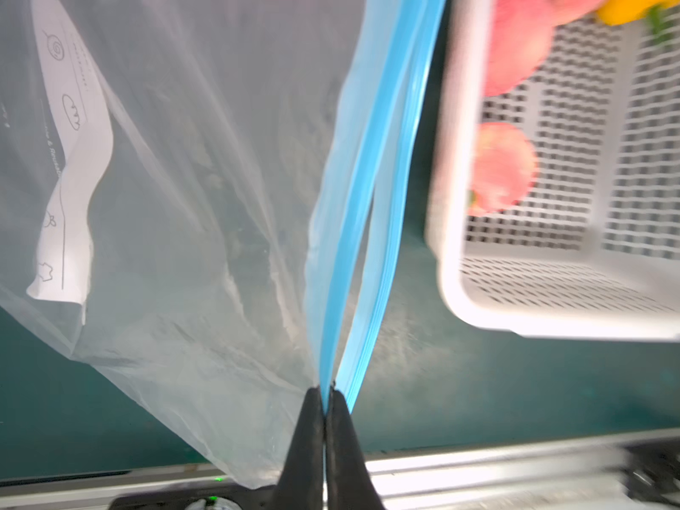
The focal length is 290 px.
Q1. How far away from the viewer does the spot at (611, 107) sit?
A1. 0.301 m from the camera.

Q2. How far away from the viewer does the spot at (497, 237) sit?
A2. 0.301 m from the camera.

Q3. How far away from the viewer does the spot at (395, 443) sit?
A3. 0.328 m from the camera.

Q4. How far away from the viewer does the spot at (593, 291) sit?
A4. 0.256 m from the camera.

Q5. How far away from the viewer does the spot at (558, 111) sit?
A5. 0.292 m from the camera.

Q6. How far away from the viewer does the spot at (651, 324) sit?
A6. 0.224 m from the camera.

